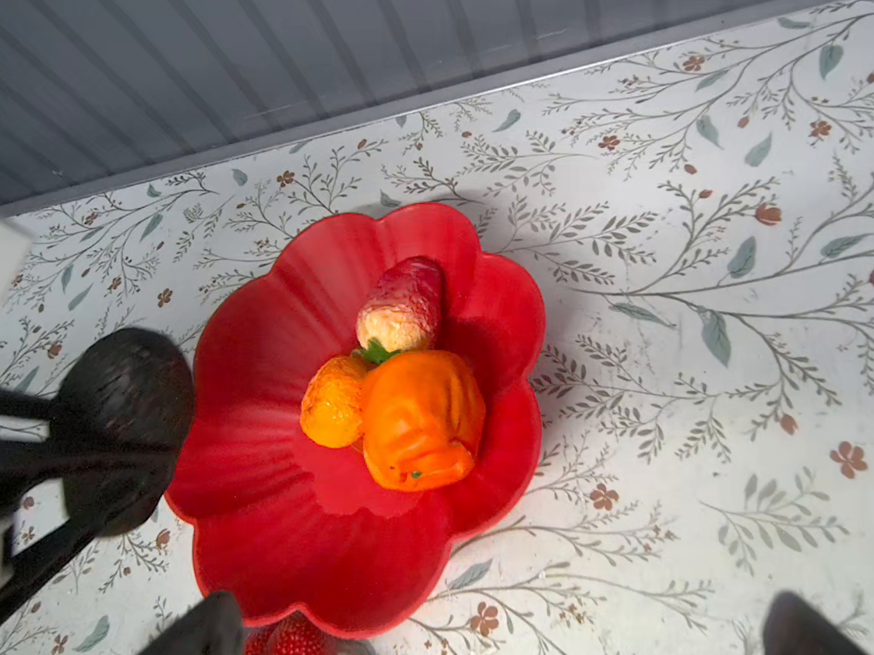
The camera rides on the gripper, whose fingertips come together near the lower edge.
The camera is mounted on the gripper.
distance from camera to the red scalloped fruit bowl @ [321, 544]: 0.32 metres
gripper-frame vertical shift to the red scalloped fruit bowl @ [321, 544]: down 0.17 metres
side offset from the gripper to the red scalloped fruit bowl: left 0.11 metres
